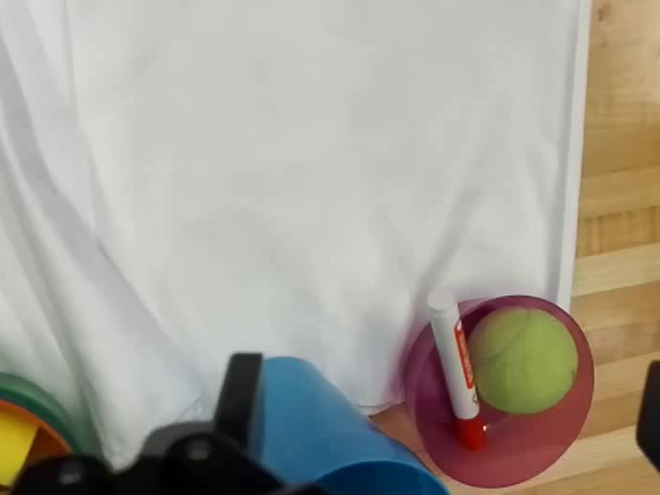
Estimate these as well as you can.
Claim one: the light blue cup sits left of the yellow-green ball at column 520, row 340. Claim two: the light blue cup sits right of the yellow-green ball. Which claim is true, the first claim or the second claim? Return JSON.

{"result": "the first claim"}

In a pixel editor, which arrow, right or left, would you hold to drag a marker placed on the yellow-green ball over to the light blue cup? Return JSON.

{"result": "left"}

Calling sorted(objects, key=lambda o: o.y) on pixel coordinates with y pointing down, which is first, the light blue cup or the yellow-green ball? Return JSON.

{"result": "the yellow-green ball"}

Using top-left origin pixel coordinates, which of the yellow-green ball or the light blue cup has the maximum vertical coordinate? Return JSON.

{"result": "the light blue cup"}

